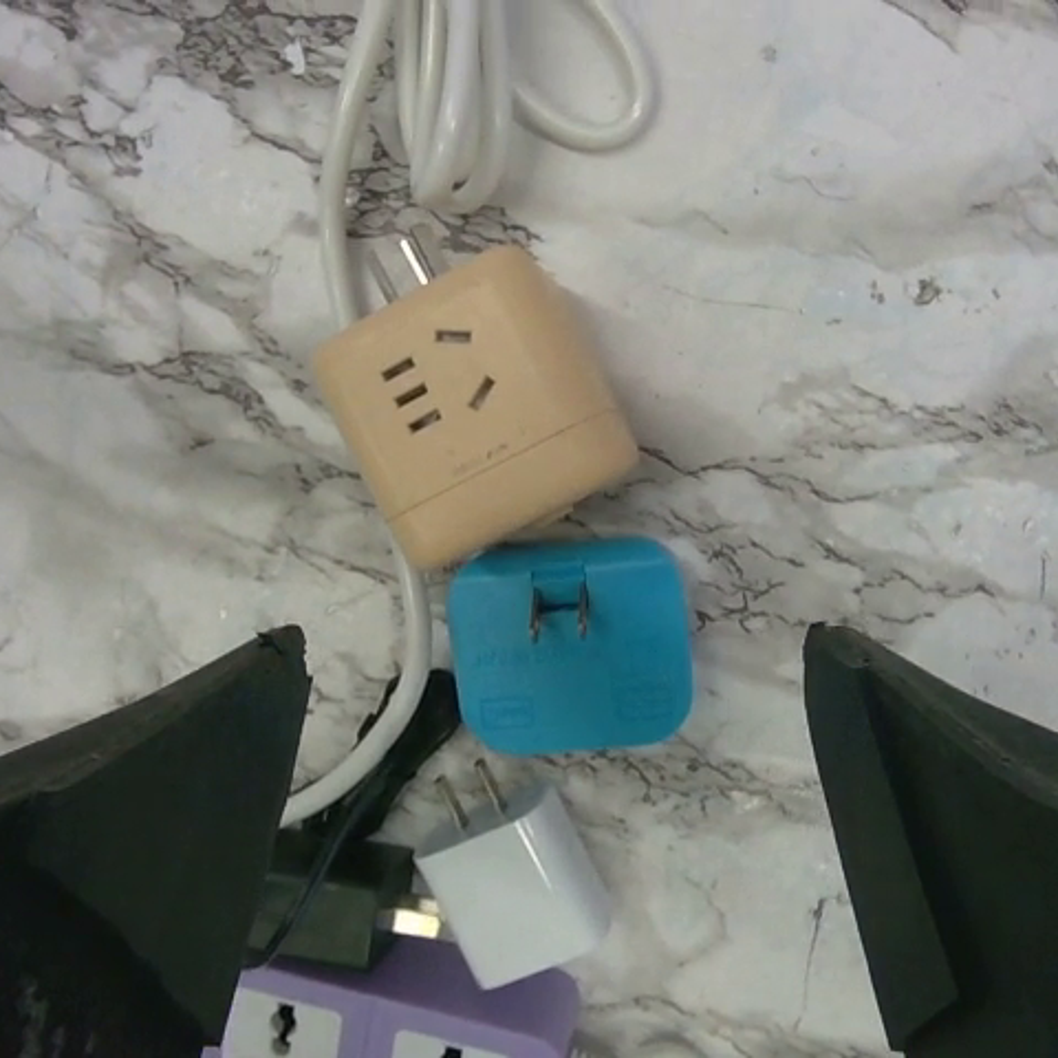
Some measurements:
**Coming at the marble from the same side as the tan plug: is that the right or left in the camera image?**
left

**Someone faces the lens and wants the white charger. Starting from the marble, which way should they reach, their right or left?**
right

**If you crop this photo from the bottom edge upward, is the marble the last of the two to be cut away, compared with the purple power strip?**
yes

